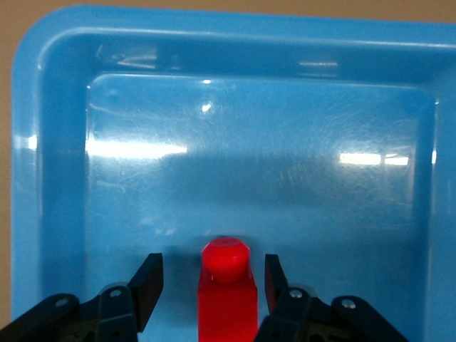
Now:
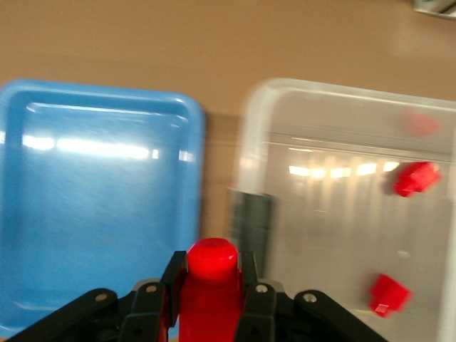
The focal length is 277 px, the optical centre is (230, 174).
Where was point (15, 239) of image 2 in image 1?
out of view
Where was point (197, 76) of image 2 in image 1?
out of view
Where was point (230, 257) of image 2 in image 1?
moved
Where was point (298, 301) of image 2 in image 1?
on the gripper
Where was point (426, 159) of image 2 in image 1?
out of view
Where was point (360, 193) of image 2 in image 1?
out of view
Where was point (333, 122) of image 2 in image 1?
out of view
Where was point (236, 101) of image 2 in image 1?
out of view
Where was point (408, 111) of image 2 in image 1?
out of view
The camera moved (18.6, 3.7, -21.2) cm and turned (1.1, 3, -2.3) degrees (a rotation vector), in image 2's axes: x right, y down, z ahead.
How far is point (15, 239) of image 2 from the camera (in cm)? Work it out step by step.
Match in image 1: out of view, so can't triangulate
Depth ≈ 36.9 cm
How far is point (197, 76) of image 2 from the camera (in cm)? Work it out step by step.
Match in image 1: out of view, so can't triangulate
Depth ≈ 39.2 cm
